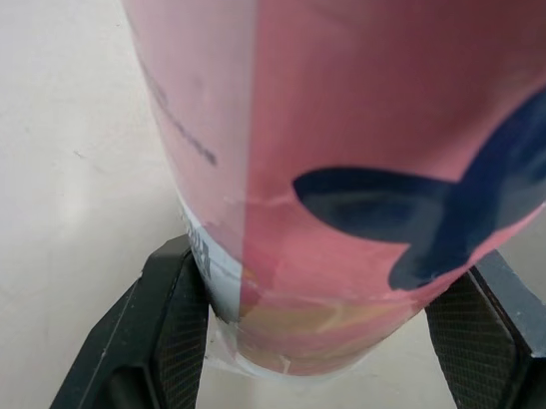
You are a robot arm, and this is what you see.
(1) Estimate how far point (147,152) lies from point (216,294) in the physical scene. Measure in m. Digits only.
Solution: 0.064
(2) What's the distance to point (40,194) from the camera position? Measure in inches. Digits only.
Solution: 4.7
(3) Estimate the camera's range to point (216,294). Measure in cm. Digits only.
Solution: 7.6
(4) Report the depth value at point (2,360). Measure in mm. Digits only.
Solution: 106
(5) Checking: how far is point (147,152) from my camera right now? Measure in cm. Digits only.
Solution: 12.3
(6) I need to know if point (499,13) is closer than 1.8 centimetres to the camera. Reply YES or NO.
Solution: NO
